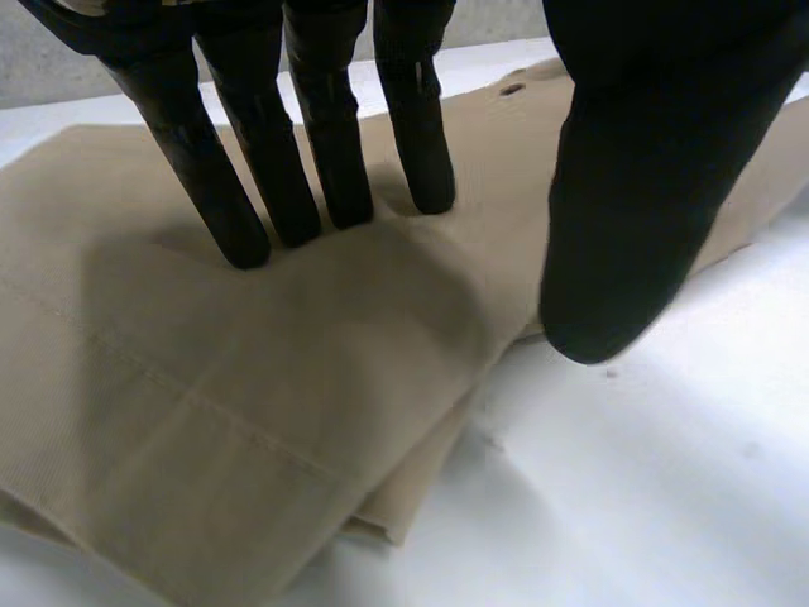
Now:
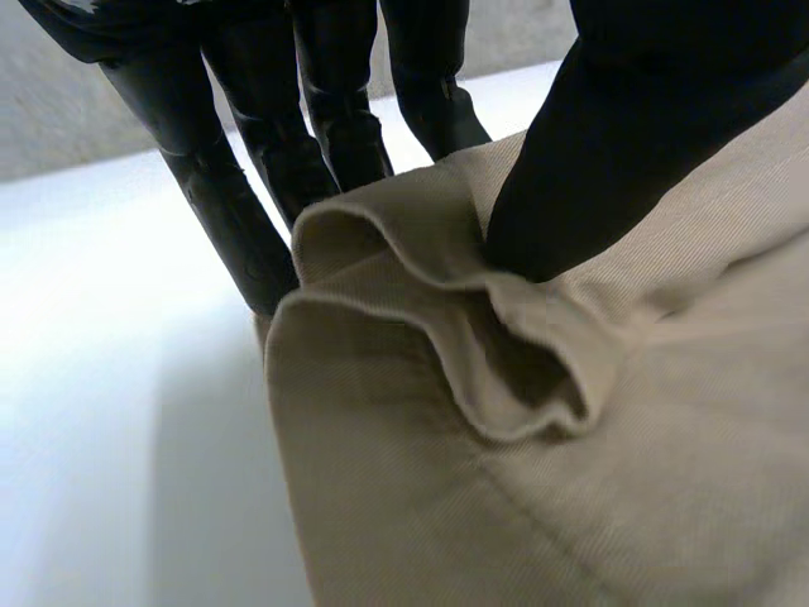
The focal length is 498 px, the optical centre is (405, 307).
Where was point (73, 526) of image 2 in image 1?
out of view
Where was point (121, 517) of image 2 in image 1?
out of view
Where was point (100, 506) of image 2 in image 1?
out of view
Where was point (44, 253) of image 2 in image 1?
out of view
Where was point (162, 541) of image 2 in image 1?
out of view
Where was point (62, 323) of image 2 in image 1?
out of view
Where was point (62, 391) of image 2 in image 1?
out of view
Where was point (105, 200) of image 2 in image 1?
out of view
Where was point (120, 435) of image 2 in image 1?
out of view
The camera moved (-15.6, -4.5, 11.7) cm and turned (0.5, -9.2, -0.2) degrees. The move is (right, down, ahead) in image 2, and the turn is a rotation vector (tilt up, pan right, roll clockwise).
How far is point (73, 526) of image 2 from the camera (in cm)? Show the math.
In image 1: out of view, so can't triangulate
Depth ≈ 20.8 cm
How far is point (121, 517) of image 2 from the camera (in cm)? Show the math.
In image 1: out of view, so can't triangulate
Depth ≈ 21.0 cm
